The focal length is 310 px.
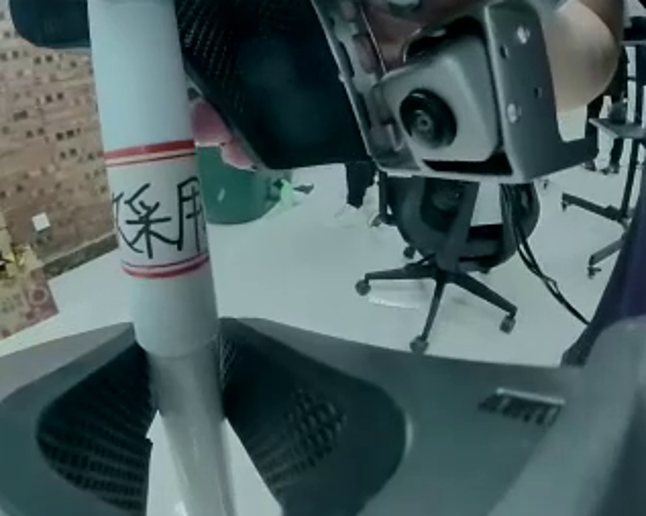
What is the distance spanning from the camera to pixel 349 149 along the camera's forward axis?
0.408ft

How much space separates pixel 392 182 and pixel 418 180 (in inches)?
9.45

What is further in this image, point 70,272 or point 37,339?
point 70,272

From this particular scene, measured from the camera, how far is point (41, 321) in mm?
1173

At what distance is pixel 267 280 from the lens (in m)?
1.641

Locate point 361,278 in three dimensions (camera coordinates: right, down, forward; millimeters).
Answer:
(190, 101, 1664)

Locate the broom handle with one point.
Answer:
(151, 239)

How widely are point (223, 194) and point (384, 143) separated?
195.8 centimetres

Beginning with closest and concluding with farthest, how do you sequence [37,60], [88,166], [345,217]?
[37,60] < [88,166] < [345,217]

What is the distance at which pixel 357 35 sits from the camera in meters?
0.101

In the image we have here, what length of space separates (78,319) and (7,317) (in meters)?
0.366

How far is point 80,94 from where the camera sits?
1.233m

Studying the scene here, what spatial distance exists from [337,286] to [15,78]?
207.3 cm

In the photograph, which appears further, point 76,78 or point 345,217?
point 345,217

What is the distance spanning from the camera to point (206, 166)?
1769 millimetres

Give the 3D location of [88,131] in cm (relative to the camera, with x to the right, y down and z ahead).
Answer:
(-138.0, -71.7, 136.7)

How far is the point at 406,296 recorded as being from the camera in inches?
60.97

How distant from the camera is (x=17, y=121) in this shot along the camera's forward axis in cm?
96.3
